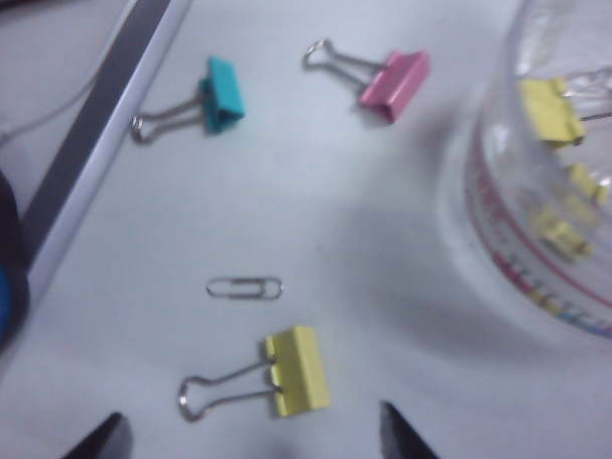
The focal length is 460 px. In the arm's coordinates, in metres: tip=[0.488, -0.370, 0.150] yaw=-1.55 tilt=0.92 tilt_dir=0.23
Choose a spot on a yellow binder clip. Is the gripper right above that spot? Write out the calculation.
Yellow binder clip: pixel (299, 387)
Where the gripper would land: (312, 423)
Error right in the image: about -0.002 m
Error up in the image: about 0.010 m
Image right, in the arm's axes = (cos(yaw), sin(yaw)) = (cos(-1.55), sin(-1.55)) = (0.021, -1.000)
Image up, in the arm's axes = (-sin(yaw), cos(yaw)) = (1.000, 0.021)
Move = error right * image right + error up * image up = -0.002 * (0.021, -1.000) + 0.010 * (1.000, 0.021) = (0.010, 0.002) m
Goal = tip + move = (0.488, -0.370) + (0.010, 0.002) = (0.498, -0.368) m
Length of the move = sqrt(0.010^2 + 0.002^2) = 0.010 m
Lined up (within 0.02 m)? 0.010 < 0.02, so yes
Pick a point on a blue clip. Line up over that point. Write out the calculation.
Blue clip: pixel (219, 94)
Where the gripper would land: (312, 423)
Error right in the image: about -0.034 m
Error up in the image: about 0.117 m
Image right, in the arm's axes = (cos(yaw), sin(yaw)) = (cos(-1.55), sin(-1.55)) = (0.021, -1.000)
Image up, in the arm's axes = (-sin(yaw), cos(yaw)) = (1.000, 0.021)
Move = error right * image right + error up * image up = -0.034 * (0.021, -1.000) + 0.117 * (1.000, 0.021) = (0.116, 0.036) m
Goal = tip + move = (0.488, -0.370) + (0.116, 0.036) = (0.604, -0.334) m
Length of the move = sqrt(0.116^2 + 0.036^2) = 0.121 m
Lined up before moving (within 0.02 m)? 0.121 >= 0.02, so no
